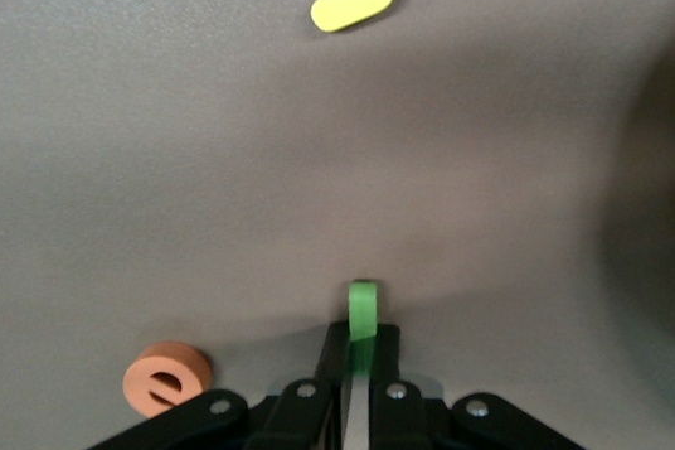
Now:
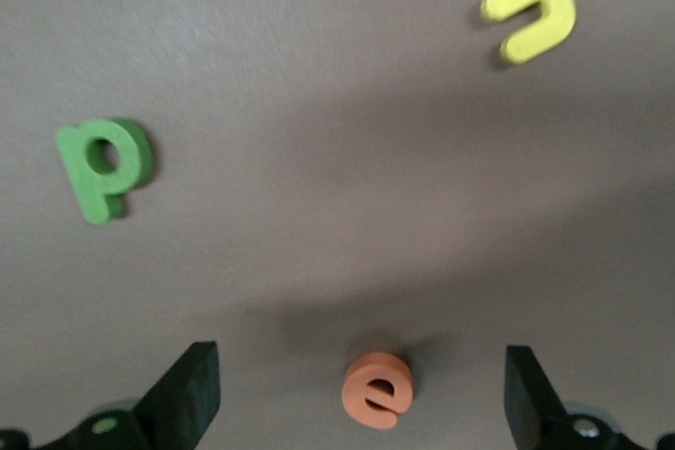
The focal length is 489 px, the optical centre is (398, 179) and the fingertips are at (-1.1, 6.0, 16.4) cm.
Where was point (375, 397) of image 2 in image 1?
[159, 391]
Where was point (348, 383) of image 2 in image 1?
[130, 372]
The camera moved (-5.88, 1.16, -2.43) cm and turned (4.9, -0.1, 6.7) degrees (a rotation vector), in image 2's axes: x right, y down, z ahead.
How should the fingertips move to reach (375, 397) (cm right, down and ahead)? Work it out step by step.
Match in image 1: (159, 391)
Lens distortion: small
With the camera's turn undone = (159, 391) rotated by (-4.9, 0.1, -6.7) degrees = (179, 471)
Parallax in x = 179 - 375 = -196 px
Pixels from centre = 179 - 398 = -219 px
Depth = (focal length * move right - pixels from centre * move ahead) / parallax = (489 * (-5.88) - (-219) * (-2.43)) / (-196) = (-2875.32 - 532.17) / (-196) = -3407.49 / (-196) = 17.4 cm
Right of the camera = (x - centre x) * depth / focal length = (375 - 398) * 17.4 / 489 = -0.8 cm
Down from the camera = (y - centre y) * depth / focal length = (397 - 179) * 17.4 / 489 = 7.8 cm
From the fingertips = (right, down, depth) - fingertips = (-0.8, 7.8, 17.4) - (-1.1, 6.0, 16.4) = (0.3, 1.8, 1.0) cm
Is that point where the fingertips would close? no
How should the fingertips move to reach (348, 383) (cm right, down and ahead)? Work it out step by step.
Match in image 1: (130, 372)
Lens distortion: small
With the camera's turn undone = (130, 372) rotated by (-4.9, 0.1, -6.7) degrees = (148, 454)
Parallax in x = 148 - 348 = -200 px
Pixels from centre = 148 - 398 = -250 px
Depth = (focal length * move right - pixels from centre * move ahead) / parallax = (489 * (-5.88) - (-250) * (-2.43)) / (-200) = (-2875.32 - 607.5) / (-200) = -3482.82 / (-200) = 17.4 cm
Right of the camera = (x - centre x) * depth / focal length = (348 - 398) * 17.4 / 489 = -1.8 cm
Down from the camera = (y - centre y) * depth / focal length = (383 - 179) * 17.4 / 489 = 7.3 cm
From the fingertips = (right, down, depth) - fingertips = (-1.8, 7.3, 17.4) - (-1.1, 6.0, 16.4) = (-0.7, 1.3, 1.0) cm
Is that point where the fingertips would close? maybe
